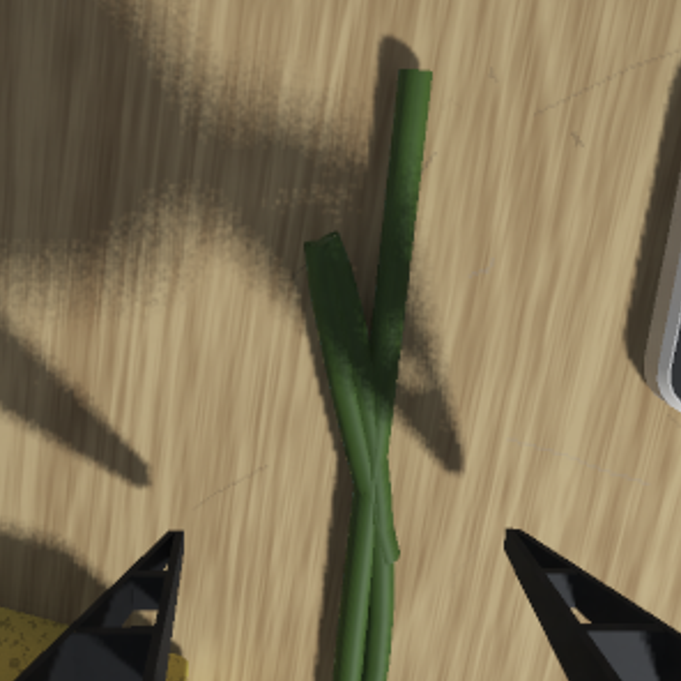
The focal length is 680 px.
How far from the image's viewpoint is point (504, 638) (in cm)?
18.5

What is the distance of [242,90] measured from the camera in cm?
13.2

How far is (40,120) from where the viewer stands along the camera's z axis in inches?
5.03

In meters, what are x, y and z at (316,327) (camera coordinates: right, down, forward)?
(-0.006, -0.003, 0.152)

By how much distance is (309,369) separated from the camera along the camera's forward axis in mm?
155

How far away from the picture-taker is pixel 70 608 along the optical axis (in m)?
0.165

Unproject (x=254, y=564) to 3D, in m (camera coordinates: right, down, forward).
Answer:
(-0.022, 0.052, 0.169)

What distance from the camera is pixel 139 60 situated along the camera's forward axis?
0.127m

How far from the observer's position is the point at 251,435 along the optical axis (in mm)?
158

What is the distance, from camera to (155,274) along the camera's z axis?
0.142m

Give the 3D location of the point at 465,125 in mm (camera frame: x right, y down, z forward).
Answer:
(26, -46, 142)

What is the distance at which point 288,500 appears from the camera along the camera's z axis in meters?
0.164
